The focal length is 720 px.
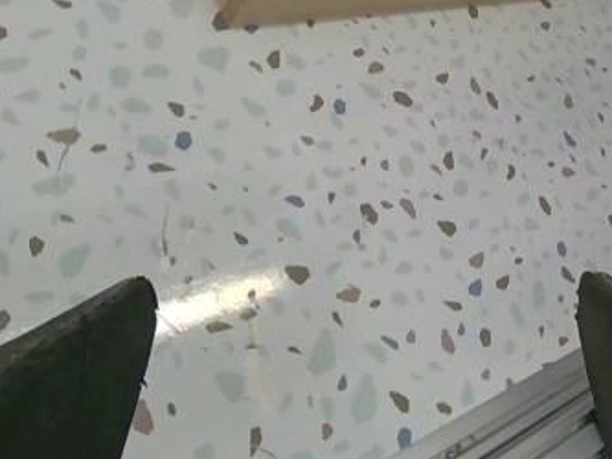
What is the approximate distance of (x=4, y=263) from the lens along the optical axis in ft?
1.500

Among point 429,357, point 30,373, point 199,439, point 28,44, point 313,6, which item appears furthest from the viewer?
point 313,6

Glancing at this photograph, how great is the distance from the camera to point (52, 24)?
52.8 cm

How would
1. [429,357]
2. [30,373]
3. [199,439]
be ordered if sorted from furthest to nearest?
[429,357]
[199,439]
[30,373]

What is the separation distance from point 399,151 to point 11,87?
0.999 ft

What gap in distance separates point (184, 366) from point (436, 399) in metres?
0.192

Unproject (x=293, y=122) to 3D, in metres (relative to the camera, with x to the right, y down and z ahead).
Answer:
(-0.010, -0.088, 0.587)

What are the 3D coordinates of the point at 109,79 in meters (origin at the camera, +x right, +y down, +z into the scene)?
(-0.140, -0.109, 0.532)

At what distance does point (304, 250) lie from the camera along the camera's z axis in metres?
0.547

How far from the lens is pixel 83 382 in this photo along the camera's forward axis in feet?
0.394

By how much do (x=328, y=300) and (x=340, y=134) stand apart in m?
0.146

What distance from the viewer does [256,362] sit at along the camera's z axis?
50.0 cm

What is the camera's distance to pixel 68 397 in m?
0.115

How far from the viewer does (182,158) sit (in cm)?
53.3

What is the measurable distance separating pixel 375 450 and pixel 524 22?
0.513 meters

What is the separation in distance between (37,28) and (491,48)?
0.444 metres

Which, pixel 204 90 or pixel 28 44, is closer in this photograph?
pixel 28 44

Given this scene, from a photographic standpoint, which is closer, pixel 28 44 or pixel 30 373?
pixel 30 373

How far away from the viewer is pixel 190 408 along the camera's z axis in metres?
0.471

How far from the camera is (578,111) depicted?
2.490 feet

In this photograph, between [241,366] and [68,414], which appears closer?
[68,414]

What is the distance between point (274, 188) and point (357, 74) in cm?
15.2

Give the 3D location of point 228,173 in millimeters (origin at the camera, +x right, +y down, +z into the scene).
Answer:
(-56, -42, 544)
